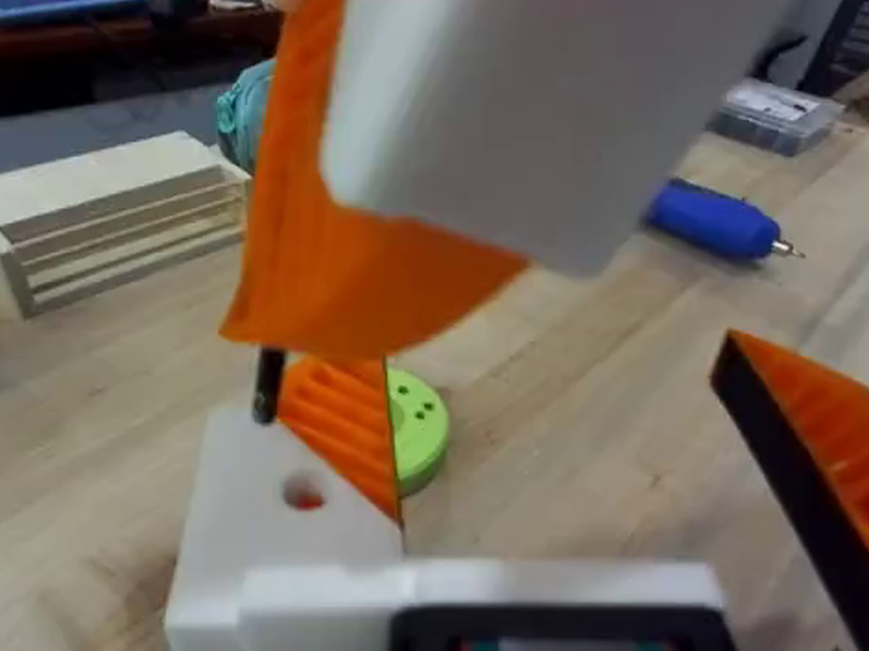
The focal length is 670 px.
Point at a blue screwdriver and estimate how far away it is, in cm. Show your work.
Location: (702, 216)
Edges: (717, 252), (741, 200)
Span in the image = √((741 − 717)² + (252 − 200)²) = 57 px
True span ≈ 4.5 cm
Distance from the camera = focal length × true span / span in the image = 670 × 4.5 / 57 = 52.9 cm
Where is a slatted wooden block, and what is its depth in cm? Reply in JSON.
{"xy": [83, 220], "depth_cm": 47.6}
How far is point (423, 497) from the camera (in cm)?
35.3
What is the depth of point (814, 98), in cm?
80.3
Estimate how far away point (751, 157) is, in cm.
74.2
